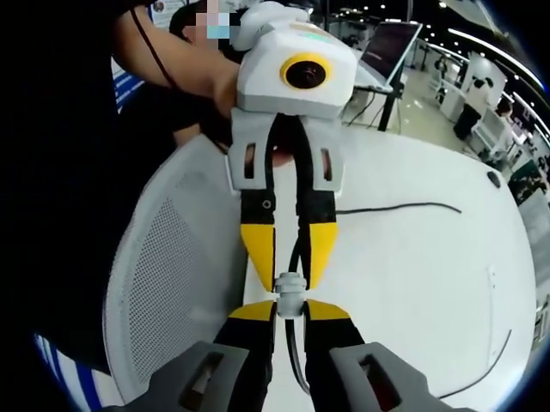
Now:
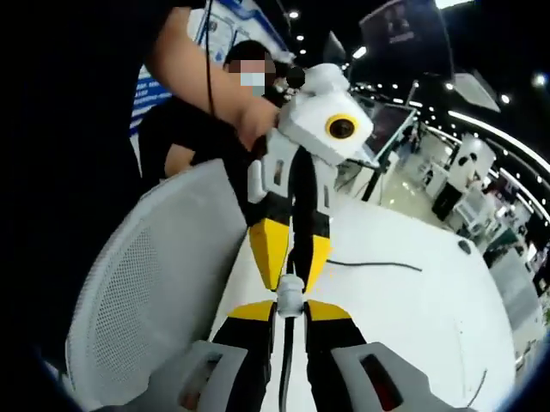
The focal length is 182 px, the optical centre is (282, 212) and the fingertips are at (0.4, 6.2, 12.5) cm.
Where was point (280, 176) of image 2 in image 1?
[253, 165]
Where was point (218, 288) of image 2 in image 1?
[243, 252]
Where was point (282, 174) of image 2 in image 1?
[255, 162]
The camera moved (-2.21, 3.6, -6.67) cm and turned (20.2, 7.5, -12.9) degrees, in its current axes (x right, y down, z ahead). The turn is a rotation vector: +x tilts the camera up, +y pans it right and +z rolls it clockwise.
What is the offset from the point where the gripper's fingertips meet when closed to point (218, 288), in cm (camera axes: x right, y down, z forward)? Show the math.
Match in image 1: (243, 252)
Lens distortion: too large to triangulate
Estimated depth ≈ 29.5 cm
Right of the camera ≈ -11.6 cm
Down from the camera ≈ 13.8 cm
Offset = (right, down, depth) - fingertips = (-11.6, 13.8, 29.5) - (0.4, 6.2, 12.5) = (-12.0, 7.6, 17.0) cm
Is that point where the fingertips would close? no
